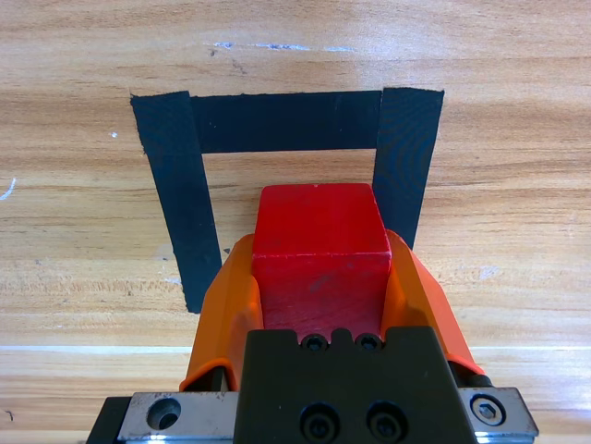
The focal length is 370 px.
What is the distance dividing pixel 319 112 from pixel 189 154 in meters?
0.049

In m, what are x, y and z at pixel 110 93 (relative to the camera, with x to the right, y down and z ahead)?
(-0.061, -0.043, 0.119)

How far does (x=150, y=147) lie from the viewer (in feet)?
0.425

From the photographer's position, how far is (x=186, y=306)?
0.176 metres

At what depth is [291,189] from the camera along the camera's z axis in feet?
0.431

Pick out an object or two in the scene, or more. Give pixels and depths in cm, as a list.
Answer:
- red cube [319, 244]: 10.6 cm

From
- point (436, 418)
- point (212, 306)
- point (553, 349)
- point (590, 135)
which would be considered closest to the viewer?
point (436, 418)

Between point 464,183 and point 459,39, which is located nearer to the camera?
point 459,39

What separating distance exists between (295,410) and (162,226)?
107 mm

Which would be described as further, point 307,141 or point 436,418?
point 307,141

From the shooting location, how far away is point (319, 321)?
0.117 metres

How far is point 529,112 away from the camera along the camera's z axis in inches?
4.70

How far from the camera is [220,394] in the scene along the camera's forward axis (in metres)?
0.075

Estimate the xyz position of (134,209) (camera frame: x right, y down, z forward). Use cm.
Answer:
(-6.4, -0.6, 14.5)

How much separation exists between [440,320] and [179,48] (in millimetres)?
108

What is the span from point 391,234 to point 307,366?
0.224 feet

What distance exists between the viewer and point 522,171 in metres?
0.132

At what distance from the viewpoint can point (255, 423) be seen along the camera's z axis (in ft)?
0.198
